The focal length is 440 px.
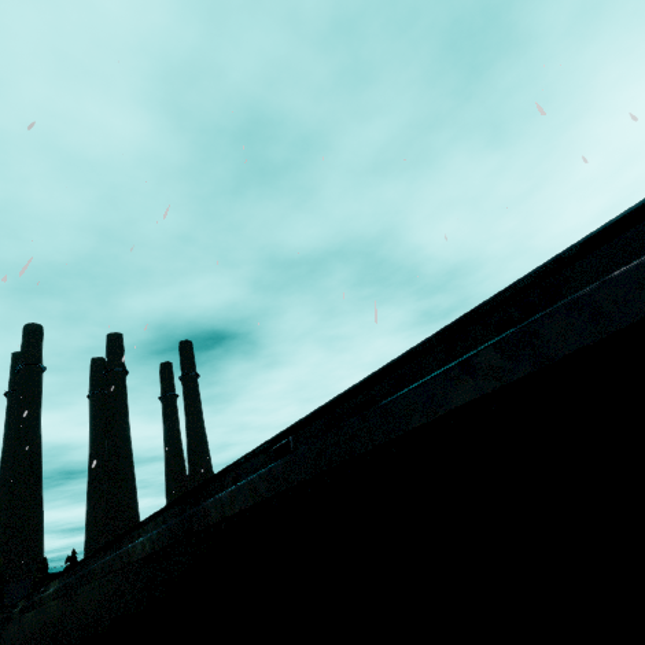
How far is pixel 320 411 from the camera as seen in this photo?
167 cm

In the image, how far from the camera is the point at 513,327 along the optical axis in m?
1.16

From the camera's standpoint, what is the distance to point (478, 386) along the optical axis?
116 cm

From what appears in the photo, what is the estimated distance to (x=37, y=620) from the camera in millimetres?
5280

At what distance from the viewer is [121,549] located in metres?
3.24

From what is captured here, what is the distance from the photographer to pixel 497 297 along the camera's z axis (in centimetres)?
115

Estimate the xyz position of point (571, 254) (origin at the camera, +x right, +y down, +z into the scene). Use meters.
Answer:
(0.59, -0.16, 1.04)

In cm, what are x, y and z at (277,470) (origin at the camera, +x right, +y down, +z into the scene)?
(-19, 62, 182)

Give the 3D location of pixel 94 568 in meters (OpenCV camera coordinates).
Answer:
(-1.92, 2.08, 3.68)

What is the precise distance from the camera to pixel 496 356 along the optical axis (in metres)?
1.14

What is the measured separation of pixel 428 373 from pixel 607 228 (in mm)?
610

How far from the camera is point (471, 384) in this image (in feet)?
3.87

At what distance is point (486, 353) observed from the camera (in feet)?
3.80
